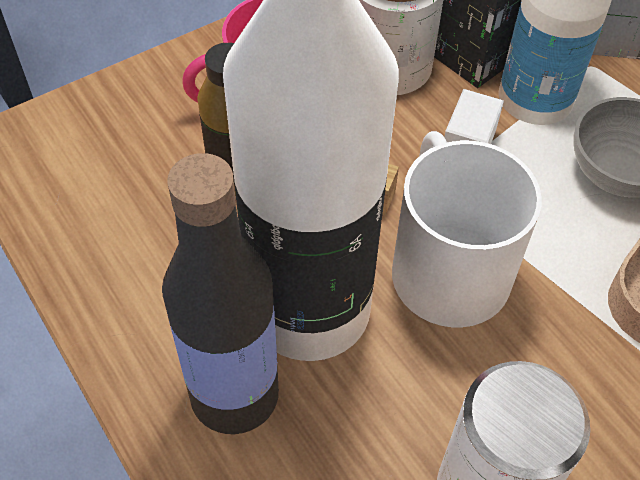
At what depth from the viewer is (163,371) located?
599mm

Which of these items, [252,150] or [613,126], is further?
[613,126]

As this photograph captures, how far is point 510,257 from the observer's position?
22.02 inches

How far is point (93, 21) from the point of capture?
7.056ft

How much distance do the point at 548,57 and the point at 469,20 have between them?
0.255ft

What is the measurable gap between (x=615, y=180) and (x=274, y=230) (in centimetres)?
29.8

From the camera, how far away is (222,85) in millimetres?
597

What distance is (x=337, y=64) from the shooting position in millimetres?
400

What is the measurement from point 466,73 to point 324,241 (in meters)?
0.33

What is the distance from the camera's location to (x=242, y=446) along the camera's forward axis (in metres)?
0.57

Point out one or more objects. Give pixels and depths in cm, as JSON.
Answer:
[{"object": "can", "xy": [517, 427], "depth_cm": 45.0}, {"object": "bottle", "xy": [219, 302], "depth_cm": 44.8}]

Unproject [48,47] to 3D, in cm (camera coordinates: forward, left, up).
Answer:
(209.7, 65.1, 46.1)

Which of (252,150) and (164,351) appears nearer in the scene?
(252,150)

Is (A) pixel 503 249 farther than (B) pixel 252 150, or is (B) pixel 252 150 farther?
(A) pixel 503 249

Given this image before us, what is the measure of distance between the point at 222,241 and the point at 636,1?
1.570 ft

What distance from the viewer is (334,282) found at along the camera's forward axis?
525mm

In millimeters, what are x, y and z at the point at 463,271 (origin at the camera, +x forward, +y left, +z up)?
(561, -92, -20)

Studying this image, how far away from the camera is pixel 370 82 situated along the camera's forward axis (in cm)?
41.4
